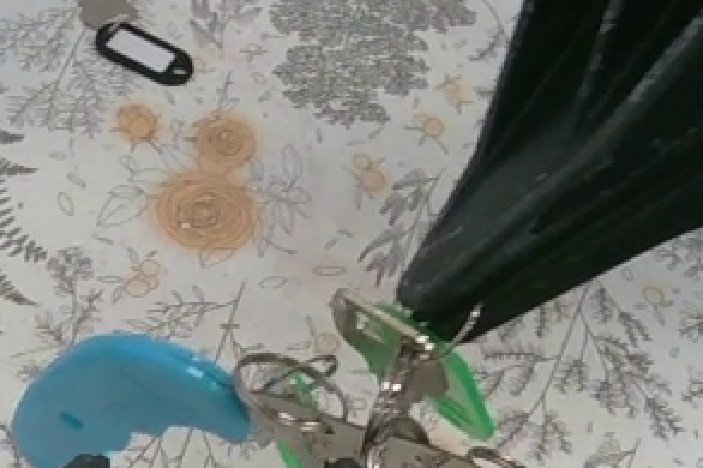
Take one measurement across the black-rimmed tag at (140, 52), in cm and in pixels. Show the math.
Physical size ≈ 4.5 cm
Endpoints: (100, 32), (188, 76)
Apparent size = √((188 - 100)² + (76 - 32)²) = 98 px
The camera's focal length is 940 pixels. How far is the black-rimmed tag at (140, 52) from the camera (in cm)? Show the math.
Depth = focal length · physical size / apparent size = 940 · 4.5 / 98 = 43.2 cm
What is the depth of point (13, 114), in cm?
40.0
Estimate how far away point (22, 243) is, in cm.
36.6
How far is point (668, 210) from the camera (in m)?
0.129
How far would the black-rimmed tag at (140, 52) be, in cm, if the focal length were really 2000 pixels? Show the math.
Depth = focal length · physical size / apparent size = 2000 · 4.5 / 98 = 91.8 cm
